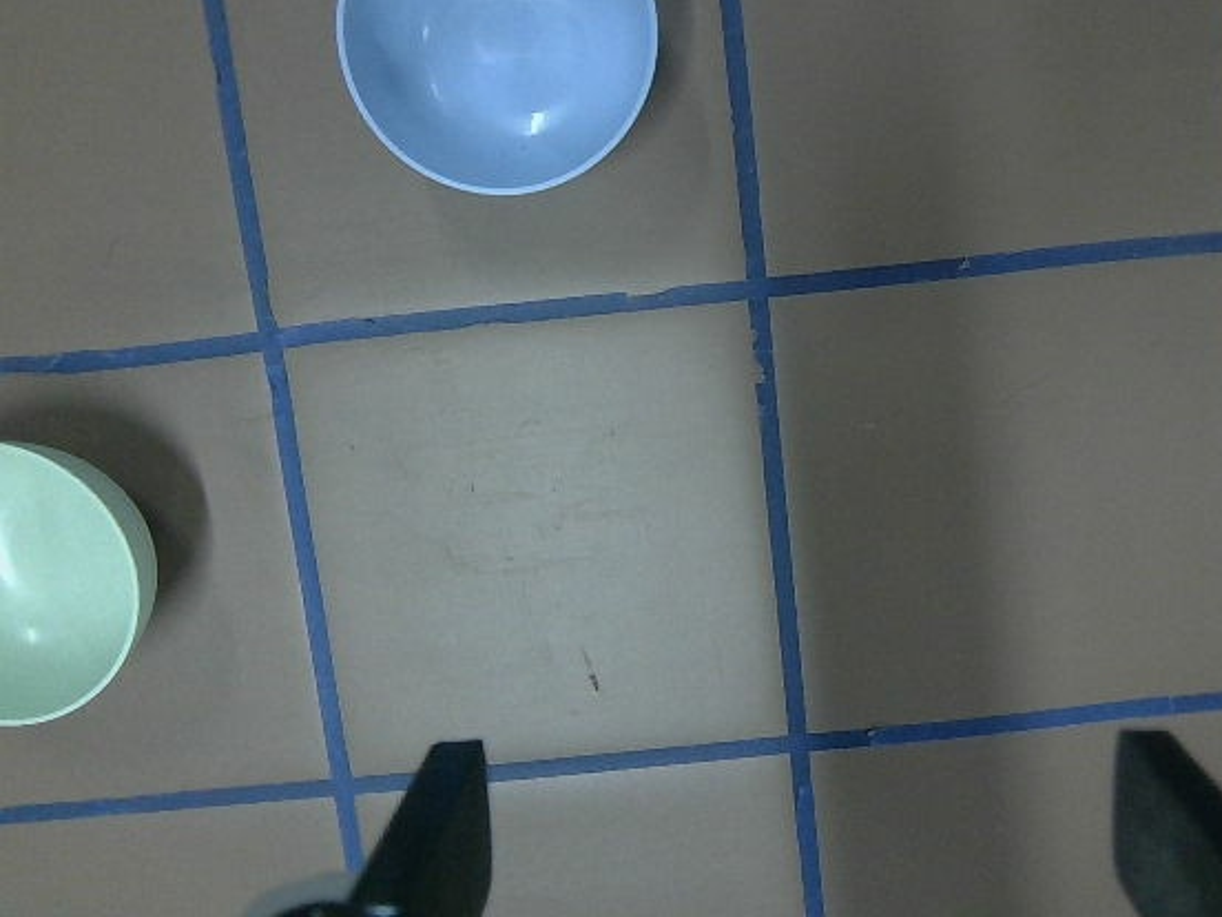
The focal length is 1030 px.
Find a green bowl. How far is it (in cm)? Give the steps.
Location: (76, 541)
Opposite edges: (78, 459), (78, 707)
Size in pixels = 707 - 459 = 248 px
Physical size ≈ 11.6 cm
Depth = focal length * physical size / size in pixels = 1030 * 11.6 / 248 = 48.2 cm
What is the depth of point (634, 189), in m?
0.498
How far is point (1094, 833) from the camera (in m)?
0.549
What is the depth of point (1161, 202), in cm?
49.9
